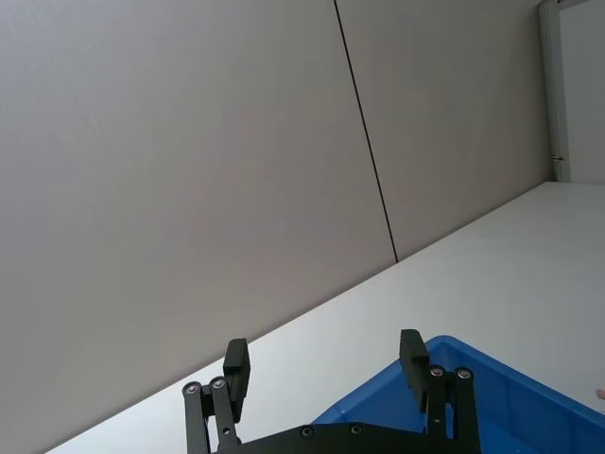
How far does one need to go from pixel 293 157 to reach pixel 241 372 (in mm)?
415

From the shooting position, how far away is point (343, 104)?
1.869 ft

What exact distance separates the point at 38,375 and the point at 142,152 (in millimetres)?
292

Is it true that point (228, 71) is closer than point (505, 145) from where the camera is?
Yes

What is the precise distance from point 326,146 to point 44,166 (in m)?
0.364

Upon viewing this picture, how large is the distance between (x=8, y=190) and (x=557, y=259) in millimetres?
702

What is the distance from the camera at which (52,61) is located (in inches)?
15.92

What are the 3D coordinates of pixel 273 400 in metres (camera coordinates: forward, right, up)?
(0.429, -0.035, -0.207)

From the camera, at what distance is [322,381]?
1.434 ft

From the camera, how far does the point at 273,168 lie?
536 mm

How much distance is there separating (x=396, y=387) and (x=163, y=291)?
321 mm

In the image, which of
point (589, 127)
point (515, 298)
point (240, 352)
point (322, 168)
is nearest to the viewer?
point (240, 352)

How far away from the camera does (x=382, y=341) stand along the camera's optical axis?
0.473 meters

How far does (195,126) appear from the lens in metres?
0.480

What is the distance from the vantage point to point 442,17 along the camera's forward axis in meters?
0.618

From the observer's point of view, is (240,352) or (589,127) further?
(589,127)

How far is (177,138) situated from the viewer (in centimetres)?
47.3

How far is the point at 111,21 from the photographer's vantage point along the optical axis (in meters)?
0.422

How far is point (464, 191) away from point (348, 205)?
0.854ft

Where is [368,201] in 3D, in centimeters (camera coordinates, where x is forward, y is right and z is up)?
(61.8, 10.6, 3.2)

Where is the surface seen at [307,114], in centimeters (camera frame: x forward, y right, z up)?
(54.6, 0.5, 15.6)

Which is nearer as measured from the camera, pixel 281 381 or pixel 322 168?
pixel 281 381

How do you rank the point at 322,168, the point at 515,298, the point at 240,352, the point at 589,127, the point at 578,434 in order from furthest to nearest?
the point at 589,127 > the point at 322,168 > the point at 515,298 > the point at 578,434 > the point at 240,352
